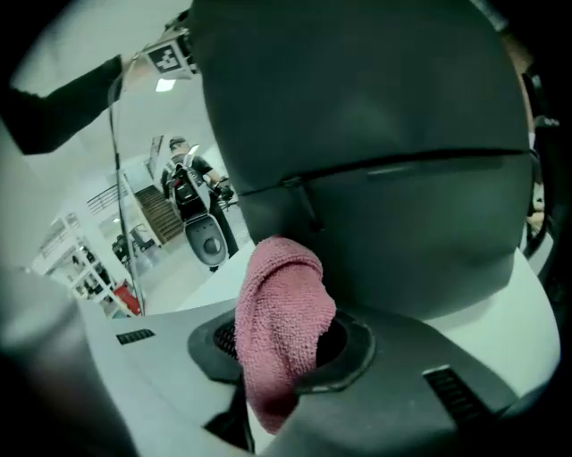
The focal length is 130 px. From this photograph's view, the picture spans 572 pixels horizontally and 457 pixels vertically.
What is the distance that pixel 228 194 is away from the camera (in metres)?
4.186

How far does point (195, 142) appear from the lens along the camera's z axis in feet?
11.937

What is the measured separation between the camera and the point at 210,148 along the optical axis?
3762mm

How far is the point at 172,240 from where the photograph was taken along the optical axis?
3.684m

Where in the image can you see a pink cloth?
(281,326)
